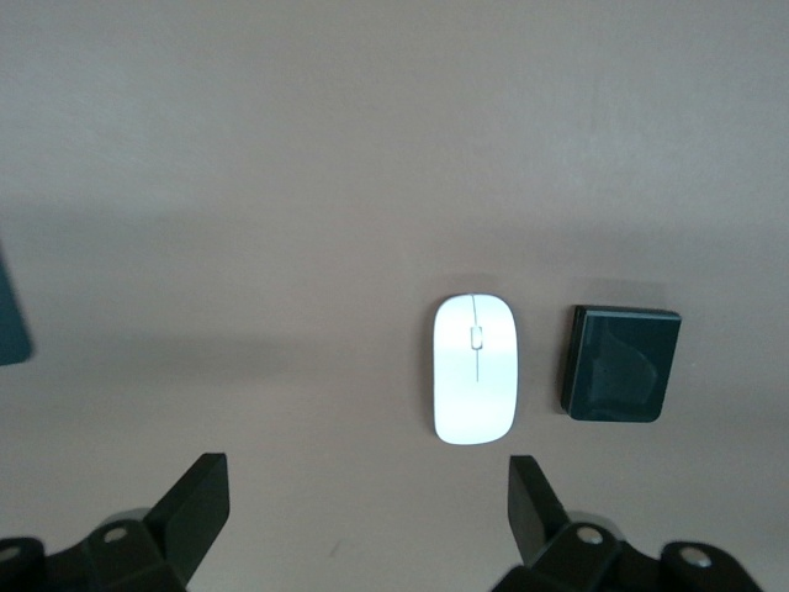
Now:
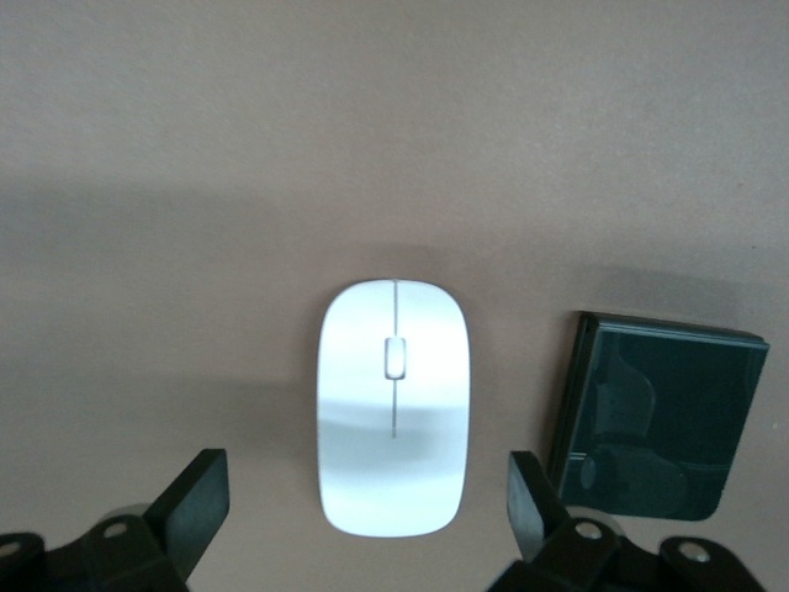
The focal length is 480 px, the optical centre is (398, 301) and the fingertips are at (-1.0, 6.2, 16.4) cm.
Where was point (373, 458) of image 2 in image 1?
[465, 393]
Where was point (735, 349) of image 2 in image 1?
[663, 321]
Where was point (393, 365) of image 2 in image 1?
[475, 341]
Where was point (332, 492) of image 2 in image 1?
[442, 414]
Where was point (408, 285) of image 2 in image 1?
[480, 296]
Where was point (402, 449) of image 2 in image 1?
[482, 387]
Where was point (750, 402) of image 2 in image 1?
[673, 353]
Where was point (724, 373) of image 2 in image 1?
[658, 335]
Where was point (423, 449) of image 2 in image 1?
[493, 387]
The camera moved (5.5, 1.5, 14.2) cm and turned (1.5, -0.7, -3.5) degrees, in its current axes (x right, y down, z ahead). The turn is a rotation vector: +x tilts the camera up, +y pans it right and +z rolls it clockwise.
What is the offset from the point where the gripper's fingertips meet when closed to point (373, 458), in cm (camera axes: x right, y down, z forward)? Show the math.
In image 1: (465, 393)
Lens distortion: small
Without the rotation = (465, 393) rotated by (-1.5, 0.7, 3.5) degrees = (465, 410)
Parallax in x = 465 − 373 = 92 px
Pixels from centre = 465 − 398 = 67 px
Depth = (focal length × move right − pixels from centre × move ahead) ÷ parallax = (480 × 5.5 − 67 × 14.2) ÷ 92 = (2640 − 951.4) ÷ 92 = 1688.6 ÷ 92 = 18.4 cm
Right of the camera = (x − centre x) × depth ÷ focal length = (373 − 398) × 18.4 ÷ 480 = -1.0 cm
Down from the camera = (y − centre y) × depth ÷ focal length = (458 − 301) × 18.4 ÷ 480 = 6.0 cm
Offset = (right, down, depth) − fingertips = (-1.0, 6.0, 18.4) − (-1.0, 6.2, 16.4) = (0.0, -0.2, 2.0) cm
Is that point where the fingertips would close? no
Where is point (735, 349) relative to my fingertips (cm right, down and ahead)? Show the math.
In image 1: (663, 321)
Lens distortion: small
Without the rotation = (663, 321) rotated by (-1.5, 0.7, 3.5) degrees = (669, 350)
Parallax in x = 669 − 735 = -66 px
Pixels from centre = 669 − 398 = 271 px
Depth = (focal length × move right − pixels from centre × move ahead) ÷ parallax = (480 × 5.5 − 271 × 14.2) ÷ (-66) = (2640 − 3848.2) ÷ (-66) = -1208.2 ÷ (-66) = 18.3 cm
Right of the camera ≈ 13.0 cm
Down from the camera ≈ 1.9 cm
Offset = (right, down, depth) − fingertips = (13.0, 1.9, 18.3) − (-1.0, 6.2, 16.4) = (14.0, -4.3, 1.9) cm
Is that point where the fingertips would close? no
